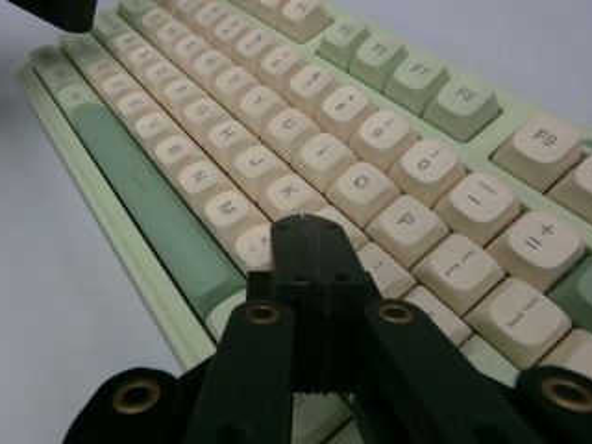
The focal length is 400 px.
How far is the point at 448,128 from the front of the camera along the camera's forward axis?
0.453 feet

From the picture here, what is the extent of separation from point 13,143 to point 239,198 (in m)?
0.16

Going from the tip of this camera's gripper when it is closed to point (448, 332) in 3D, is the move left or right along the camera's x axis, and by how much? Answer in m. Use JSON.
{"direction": "right", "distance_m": 0.037}

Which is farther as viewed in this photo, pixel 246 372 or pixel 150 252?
pixel 150 252

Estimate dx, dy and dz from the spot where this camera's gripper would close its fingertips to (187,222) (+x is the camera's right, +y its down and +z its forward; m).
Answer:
(-0.037, -0.006, 0.021)

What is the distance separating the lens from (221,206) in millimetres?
134

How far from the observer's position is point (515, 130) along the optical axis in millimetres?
135

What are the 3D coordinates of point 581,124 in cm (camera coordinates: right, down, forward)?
(11.6, -4.0, 17.1)

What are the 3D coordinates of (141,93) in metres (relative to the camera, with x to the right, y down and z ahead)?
(-0.069, -0.057, 0.173)

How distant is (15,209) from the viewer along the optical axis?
0.18m

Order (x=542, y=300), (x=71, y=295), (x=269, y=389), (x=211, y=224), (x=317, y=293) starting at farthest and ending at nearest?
1. (x=71, y=295)
2. (x=211, y=224)
3. (x=542, y=300)
4. (x=317, y=293)
5. (x=269, y=389)

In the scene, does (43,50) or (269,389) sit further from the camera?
(43,50)

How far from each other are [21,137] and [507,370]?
24.8cm

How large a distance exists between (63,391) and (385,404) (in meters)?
0.12

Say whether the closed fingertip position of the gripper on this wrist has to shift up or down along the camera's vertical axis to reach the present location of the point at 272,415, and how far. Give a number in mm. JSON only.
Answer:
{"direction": "down", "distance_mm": 17}

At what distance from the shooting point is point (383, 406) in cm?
6.7

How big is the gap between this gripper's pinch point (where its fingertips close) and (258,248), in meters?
0.02

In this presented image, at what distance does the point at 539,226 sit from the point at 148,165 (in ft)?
0.42

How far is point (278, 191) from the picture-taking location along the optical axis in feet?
0.44

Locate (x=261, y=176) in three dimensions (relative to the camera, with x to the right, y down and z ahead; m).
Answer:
(-0.012, -0.016, 0.137)

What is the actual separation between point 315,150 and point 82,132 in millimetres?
104

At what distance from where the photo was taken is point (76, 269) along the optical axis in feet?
0.53

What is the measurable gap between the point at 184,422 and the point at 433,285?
3.09 inches

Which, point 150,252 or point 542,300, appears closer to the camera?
point 542,300

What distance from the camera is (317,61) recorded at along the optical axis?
0.555 ft

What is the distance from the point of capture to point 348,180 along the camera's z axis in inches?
5.16

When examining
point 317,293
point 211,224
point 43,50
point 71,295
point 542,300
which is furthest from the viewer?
point 43,50
